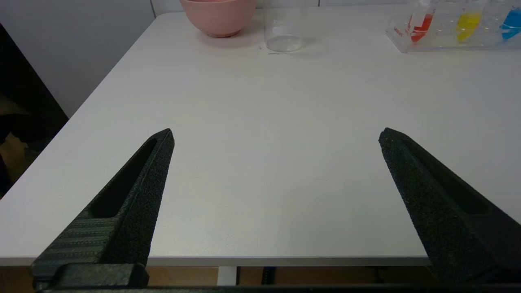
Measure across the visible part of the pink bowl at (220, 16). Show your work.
Real size: about 11.5 cm
Opposite edges: (188, 18), (250, 18)
Apparent size = 250 - 188 = 62 px
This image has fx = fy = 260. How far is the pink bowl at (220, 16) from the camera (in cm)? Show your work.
Distance from the camera = focal length * real size / apparent size = 260 * 11.5 / 62 = 48.2 cm
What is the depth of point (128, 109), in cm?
36.3
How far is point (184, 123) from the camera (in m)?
0.333
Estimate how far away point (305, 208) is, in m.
0.241
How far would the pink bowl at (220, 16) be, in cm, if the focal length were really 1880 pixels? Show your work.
Distance from the camera = focal length * real size / apparent size = 1880 * 11.5 / 62 = 348.7 cm
